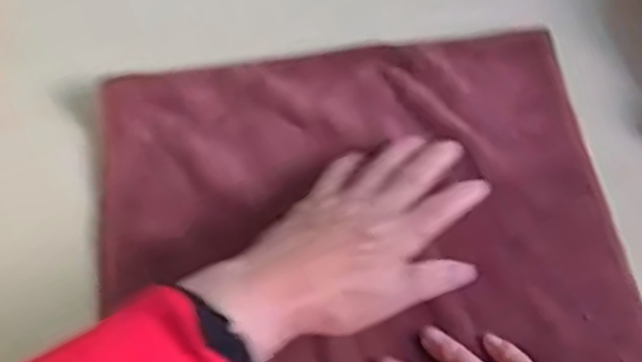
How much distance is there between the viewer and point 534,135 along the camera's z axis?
0.56m

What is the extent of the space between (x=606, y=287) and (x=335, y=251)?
176 millimetres

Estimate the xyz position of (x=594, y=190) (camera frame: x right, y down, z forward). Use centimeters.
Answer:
(18.4, 0.6, 54.7)

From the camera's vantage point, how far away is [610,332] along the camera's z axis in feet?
1.59

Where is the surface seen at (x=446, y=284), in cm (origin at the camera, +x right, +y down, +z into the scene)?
(7.4, 6.0, 48.0)

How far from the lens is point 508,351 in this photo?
0.47 m

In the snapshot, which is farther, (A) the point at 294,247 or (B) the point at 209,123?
(B) the point at 209,123

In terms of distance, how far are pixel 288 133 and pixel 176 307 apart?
21.0 centimetres

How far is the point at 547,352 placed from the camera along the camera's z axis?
474 millimetres

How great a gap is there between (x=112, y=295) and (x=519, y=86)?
0.31 m

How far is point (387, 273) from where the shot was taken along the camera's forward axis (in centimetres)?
46.5

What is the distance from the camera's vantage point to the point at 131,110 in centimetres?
59.1

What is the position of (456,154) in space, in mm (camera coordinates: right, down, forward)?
(88, -17, 533)

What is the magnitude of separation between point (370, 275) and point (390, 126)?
0.488 feet

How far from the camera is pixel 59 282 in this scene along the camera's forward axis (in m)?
0.71

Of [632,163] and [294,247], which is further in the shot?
[632,163]

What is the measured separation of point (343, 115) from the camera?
1.892 ft

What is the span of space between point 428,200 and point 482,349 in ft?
0.31

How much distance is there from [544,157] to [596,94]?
0.276ft

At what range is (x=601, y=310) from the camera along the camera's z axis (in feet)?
1.63
